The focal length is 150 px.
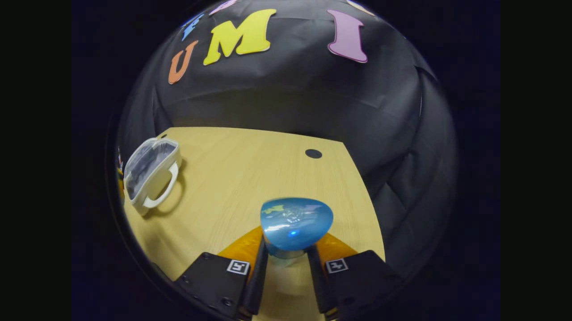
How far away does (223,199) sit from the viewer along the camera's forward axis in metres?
0.300

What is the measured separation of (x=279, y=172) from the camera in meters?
0.389

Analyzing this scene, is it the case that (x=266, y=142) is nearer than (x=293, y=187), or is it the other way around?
(x=293, y=187)

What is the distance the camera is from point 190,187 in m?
0.314

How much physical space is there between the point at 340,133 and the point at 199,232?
2.101ft

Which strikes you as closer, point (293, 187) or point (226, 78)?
point (293, 187)

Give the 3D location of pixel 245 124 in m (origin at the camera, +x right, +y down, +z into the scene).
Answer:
(-0.178, -0.260, 0.621)

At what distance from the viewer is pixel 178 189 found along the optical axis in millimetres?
302

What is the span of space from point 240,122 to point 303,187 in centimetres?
47.7

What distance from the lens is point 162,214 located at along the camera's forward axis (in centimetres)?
23.5

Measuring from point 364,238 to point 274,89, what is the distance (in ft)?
2.030

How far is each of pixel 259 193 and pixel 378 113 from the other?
1.958 ft

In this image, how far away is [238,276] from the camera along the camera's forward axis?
0.060m

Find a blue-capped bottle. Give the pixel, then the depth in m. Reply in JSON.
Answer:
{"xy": [296, 223], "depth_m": 0.091}

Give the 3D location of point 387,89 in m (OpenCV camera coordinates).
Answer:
(0.432, -0.402, 0.395)

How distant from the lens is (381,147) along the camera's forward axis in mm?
599

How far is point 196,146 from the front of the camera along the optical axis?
18.72 inches

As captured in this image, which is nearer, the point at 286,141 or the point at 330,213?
the point at 330,213
